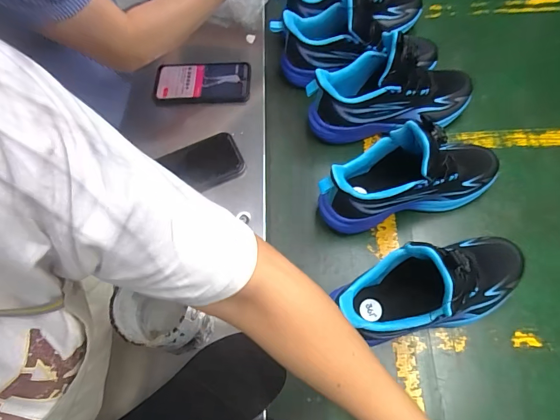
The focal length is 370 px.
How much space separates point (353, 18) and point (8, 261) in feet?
1.80

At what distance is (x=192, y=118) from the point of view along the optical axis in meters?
0.65

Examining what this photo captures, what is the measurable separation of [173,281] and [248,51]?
798mm

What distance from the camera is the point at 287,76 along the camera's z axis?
64.5 centimetres

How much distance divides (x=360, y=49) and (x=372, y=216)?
0.878 feet

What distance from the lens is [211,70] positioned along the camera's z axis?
66.3 cm

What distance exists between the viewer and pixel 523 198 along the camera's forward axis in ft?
1.81

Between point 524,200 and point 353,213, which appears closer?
point 353,213

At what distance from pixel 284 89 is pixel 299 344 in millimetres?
511

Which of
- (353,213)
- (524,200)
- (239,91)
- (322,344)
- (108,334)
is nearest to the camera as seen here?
(322,344)

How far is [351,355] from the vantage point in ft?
0.89

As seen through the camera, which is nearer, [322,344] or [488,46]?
[322,344]

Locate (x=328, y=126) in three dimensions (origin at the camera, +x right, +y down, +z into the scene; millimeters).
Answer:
(76, -131, 579)

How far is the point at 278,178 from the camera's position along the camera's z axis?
62.9 cm

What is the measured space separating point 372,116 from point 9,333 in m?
0.51

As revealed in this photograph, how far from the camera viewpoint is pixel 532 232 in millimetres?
529

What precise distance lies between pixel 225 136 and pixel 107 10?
0.23 meters

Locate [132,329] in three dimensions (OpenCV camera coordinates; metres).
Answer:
(-0.166, 0.134, 0.415)

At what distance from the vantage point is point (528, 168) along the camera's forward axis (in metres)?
0.57

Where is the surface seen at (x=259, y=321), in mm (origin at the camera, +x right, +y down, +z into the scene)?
(-15, 80, 266)

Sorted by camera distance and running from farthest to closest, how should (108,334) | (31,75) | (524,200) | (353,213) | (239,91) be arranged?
(239,91)
(524,200)
(353,213)
(108,334)
(31,75)

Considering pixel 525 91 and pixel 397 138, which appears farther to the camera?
pixel 525 91

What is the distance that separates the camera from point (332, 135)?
0.59m
